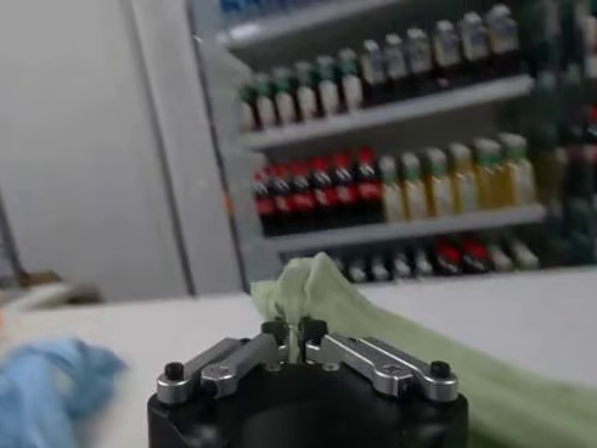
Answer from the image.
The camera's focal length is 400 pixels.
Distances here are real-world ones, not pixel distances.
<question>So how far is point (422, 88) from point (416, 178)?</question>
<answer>0.27 m</answer>
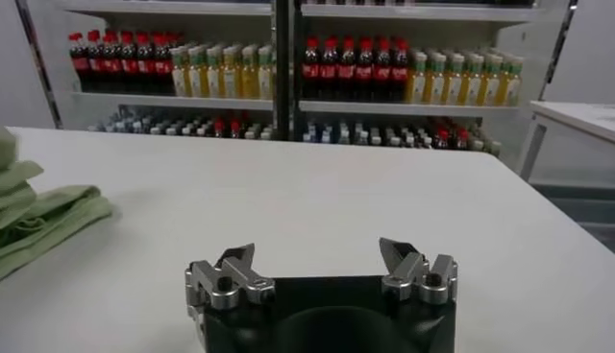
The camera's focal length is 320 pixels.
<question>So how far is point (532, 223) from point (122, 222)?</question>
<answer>0.49 m</answer>
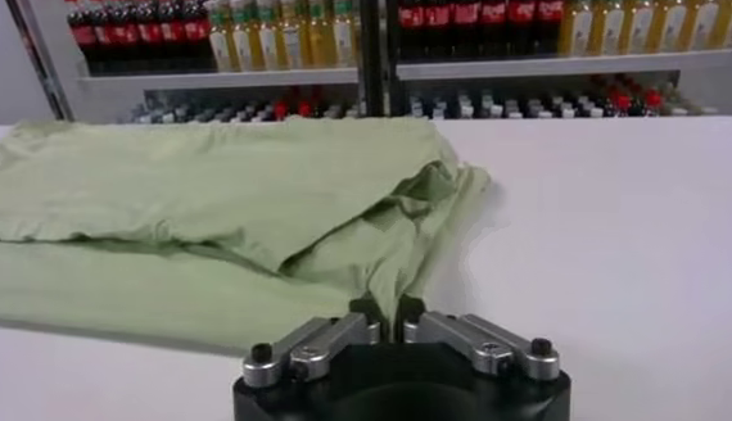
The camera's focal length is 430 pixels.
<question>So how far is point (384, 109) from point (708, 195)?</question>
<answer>0.90 m</answer>
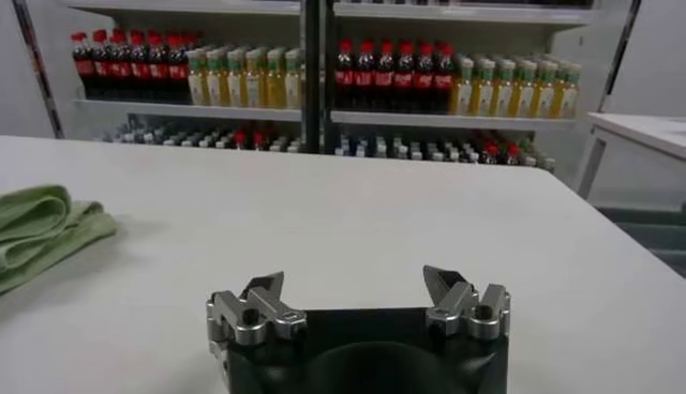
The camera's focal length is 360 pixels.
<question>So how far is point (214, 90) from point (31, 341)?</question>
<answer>1.20 m</answer>
